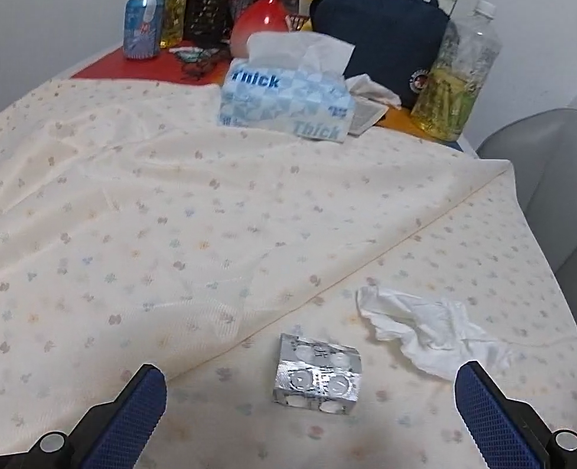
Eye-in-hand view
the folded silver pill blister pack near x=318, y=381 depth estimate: 16 cm
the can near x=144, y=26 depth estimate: 48 cm
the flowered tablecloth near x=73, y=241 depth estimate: 22 cm
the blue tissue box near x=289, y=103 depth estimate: 35 cm
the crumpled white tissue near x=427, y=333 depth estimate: 19 cm
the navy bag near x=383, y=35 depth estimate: 49 cm
